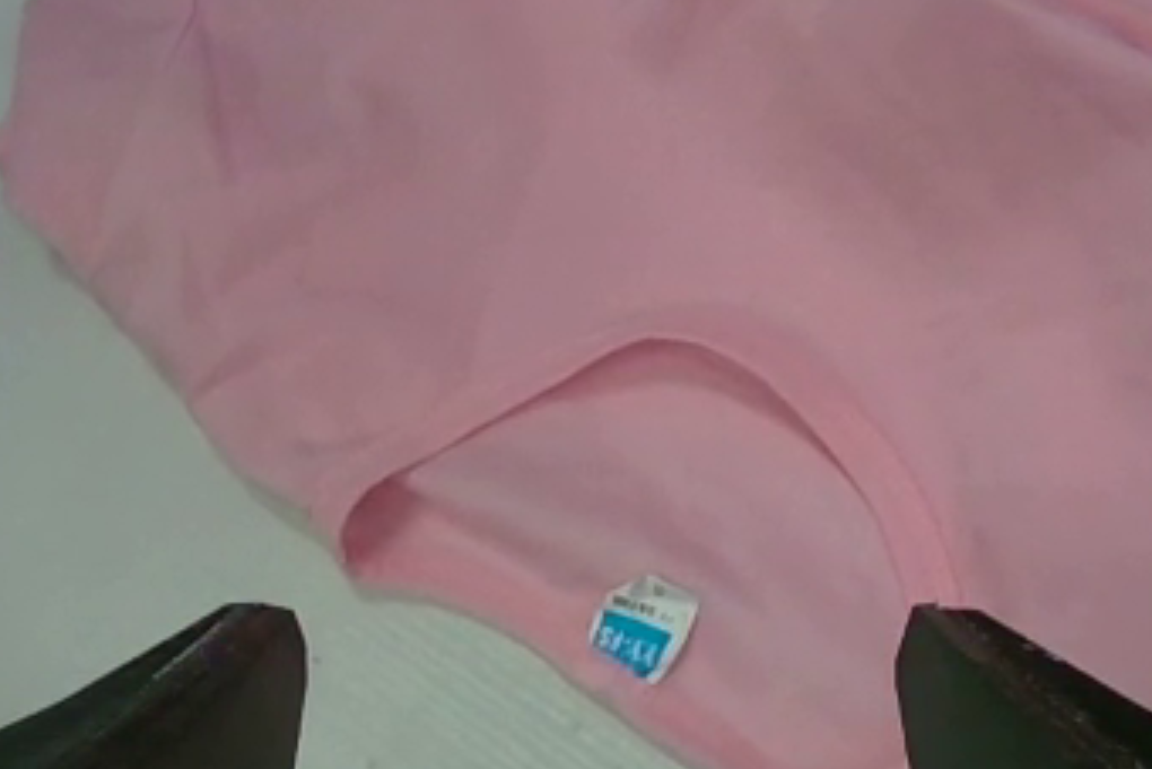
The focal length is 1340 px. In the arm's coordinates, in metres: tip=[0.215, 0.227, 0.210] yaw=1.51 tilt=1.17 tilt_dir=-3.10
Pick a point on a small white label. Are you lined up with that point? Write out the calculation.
Small white label: at (642, 625)
Where the gripper would land, going straight down: (795, 766)
Error right in the picture ~ -0.039 m
Error up in the picture ~ 0.038 m
Picture right, in the arm's axes = (cos(yaw), sin(yaw)) = (cos(1.51), sin(1.51)) = (0.061, 0.998)
Picture up, in the arm's axes = (-sin(yaw), cos(yaw)) = (-0.998, 0.061)
Move = error right * picture right + error up * picture up = -0.039 * (0.061, 0.998) + 0.038 * (-0.998, 0.061) = (-0.040, -0.037) m
Goal = tip + move = (0.215, 0.227) + (-0.040, -0.037) = (0.175, 0.190) m
Distance to move = sqrt((-0.040)**2 + (-0.037)**2) = 0.054 m
Lined up (within 0.02 m)? 0.054 >= 0.02, so no
